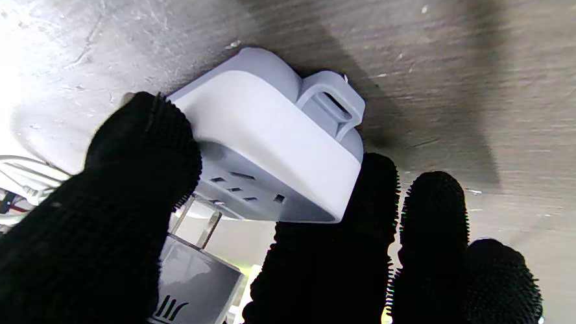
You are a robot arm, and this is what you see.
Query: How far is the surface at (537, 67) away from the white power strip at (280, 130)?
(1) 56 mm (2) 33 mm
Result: (1) 56 mm
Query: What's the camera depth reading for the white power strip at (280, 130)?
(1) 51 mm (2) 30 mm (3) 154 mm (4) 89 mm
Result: (4) 89 mm
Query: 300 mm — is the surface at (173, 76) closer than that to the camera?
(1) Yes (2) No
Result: (1) Yes
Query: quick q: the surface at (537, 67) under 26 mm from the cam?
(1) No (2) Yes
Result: (1) No
